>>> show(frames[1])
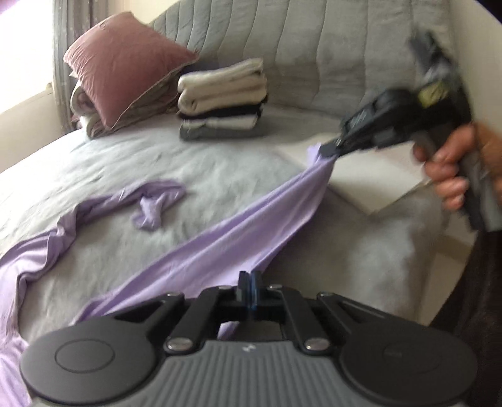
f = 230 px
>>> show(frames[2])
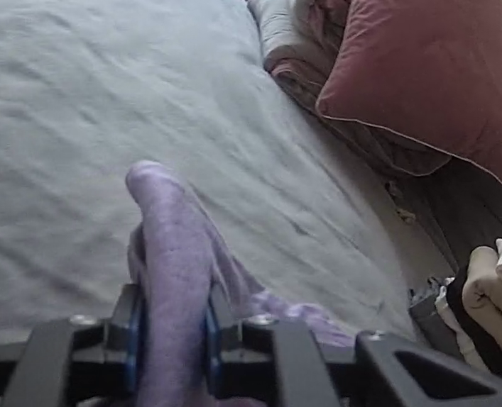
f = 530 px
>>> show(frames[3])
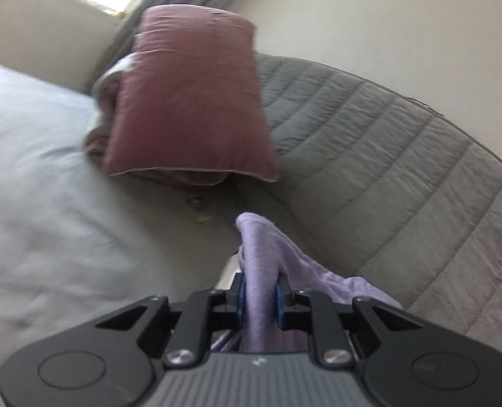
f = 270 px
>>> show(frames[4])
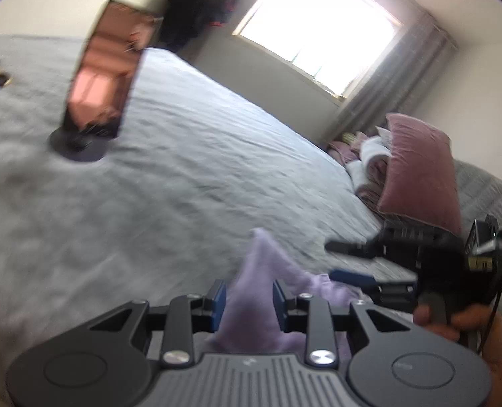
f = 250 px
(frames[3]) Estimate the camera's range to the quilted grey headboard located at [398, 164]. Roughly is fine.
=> It's roughly 630 mm from the lens.
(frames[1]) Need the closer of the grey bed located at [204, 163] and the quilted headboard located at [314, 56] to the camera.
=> It looks like the grey bed is nearer.
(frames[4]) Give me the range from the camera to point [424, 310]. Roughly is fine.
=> Roughly 161 mm.
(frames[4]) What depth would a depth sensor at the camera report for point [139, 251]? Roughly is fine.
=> Estimated at 199 mm.
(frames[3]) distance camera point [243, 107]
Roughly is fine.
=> I'd estimate 594 mm.
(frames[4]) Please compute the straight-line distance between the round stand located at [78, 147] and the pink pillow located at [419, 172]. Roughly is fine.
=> My estimate is 1139 mm.
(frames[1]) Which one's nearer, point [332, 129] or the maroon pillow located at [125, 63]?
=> Pretty sure it's point [332, 129].
